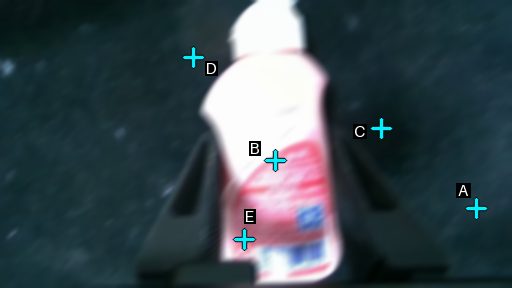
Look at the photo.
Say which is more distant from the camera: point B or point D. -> Point D.
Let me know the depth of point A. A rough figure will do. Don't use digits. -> Fourteen centimetres.
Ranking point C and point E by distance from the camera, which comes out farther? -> Point C.
